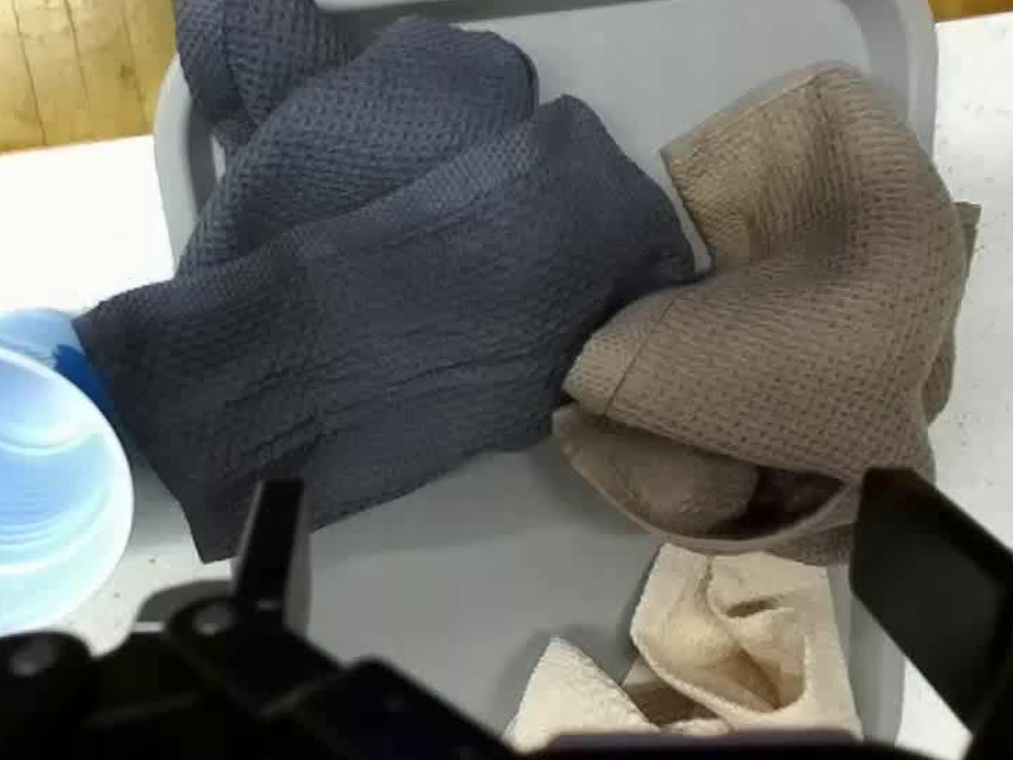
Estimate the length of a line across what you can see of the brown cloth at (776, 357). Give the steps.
Physical size ≈ 17.8 cm
Edges: (694, 550), (885, 106)
Size in the image = sqrt((885 - 694)^2 + (550 - 106)^2) = 483 px
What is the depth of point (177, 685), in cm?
10.7
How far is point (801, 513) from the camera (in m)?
0.398
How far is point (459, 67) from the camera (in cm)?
35.1
